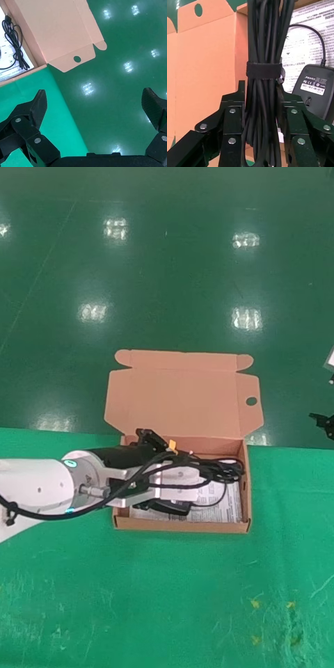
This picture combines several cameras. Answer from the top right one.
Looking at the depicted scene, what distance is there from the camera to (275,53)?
0.134 m

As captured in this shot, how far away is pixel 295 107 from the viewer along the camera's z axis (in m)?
0.125

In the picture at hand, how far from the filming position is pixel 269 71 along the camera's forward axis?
133 mm

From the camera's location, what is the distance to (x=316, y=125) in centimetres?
11.0

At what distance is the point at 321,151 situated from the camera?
0.345 feet

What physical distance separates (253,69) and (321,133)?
6.0cm

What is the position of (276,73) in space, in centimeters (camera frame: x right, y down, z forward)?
(1.9, -0.7, 13.6)

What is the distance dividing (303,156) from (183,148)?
5.7 cm

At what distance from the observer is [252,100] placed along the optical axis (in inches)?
5.68

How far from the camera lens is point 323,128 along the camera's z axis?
10.7 centimetres

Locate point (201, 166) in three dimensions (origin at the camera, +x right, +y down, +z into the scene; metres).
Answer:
(-0.026, 0.044, 0.100)

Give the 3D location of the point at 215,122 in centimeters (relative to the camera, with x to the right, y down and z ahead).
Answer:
(-2.1, 2.3, 11.2)

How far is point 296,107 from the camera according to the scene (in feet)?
0.416

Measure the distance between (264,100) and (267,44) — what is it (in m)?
0.040

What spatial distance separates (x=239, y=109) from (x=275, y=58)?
0.045 meters

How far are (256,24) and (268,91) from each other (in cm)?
4.9

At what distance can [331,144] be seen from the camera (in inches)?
3.85

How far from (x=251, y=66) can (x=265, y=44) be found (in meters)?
0.019
